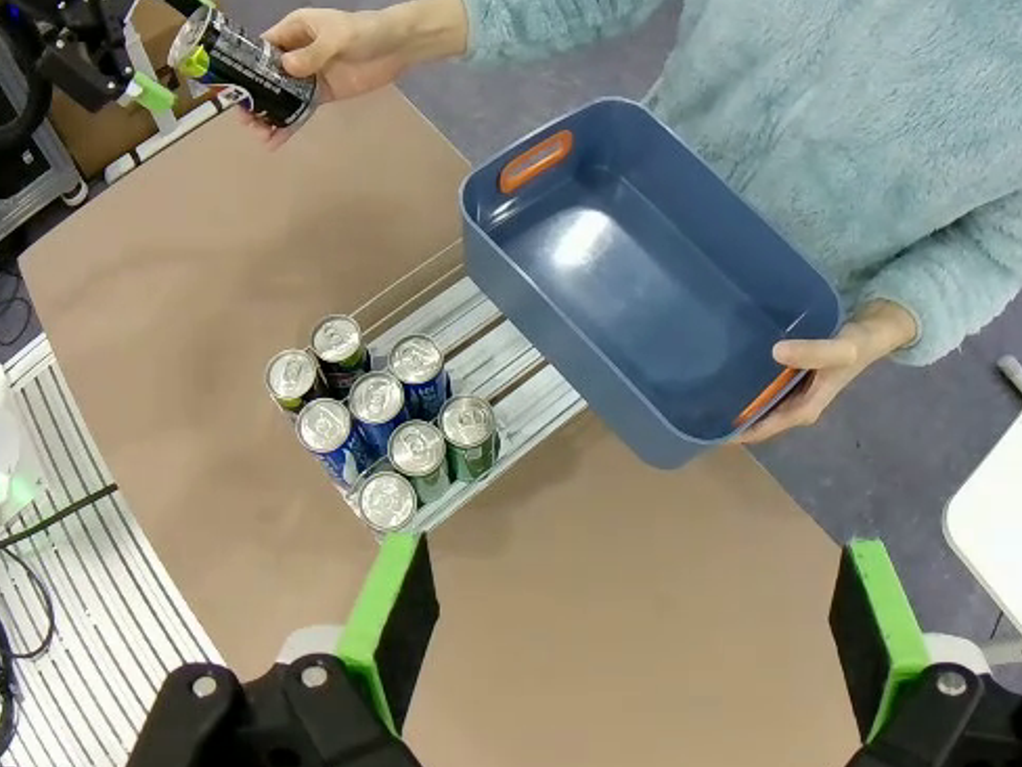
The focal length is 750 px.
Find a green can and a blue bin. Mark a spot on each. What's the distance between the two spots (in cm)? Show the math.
Green can: at (470, 432), depth: about 66.7 cm
Blue bin: at (633, 269), depth: about 65.7 cm
Offset across the image: about 20.6 cm
Depth offset = 66.7 - 65.7 = 1.0 cm
Total distance = sqrt(offset across the image^2 + depth offset^2) = sqrt(20.6^2 + 1.0^2) = 20.6 cm
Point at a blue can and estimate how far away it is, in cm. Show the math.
Location: (378, 395)
Edge pixels: (356, 426), (403, 398)
Size in pixels = sqrt((403 - 356)^2 + (426 - 398)^2) = 55 px
Real size: about 5.0 cm
Distance from the camera = focal length * real size / size in pixels = 750 * 5.0 / 55 = 68.2 cm
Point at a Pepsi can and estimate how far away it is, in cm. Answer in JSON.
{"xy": [325, 430], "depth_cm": 64.4}
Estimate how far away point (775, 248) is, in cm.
61.3
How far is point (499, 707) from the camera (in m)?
0.693
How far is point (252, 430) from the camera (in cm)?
77.2
